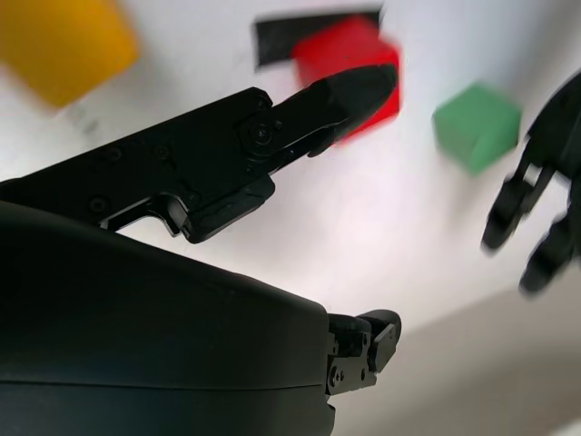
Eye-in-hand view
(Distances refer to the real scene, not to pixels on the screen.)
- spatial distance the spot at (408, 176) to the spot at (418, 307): 359 millimetres
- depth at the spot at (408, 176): 353 millimetres
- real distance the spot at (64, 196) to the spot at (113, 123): 163 millimetres
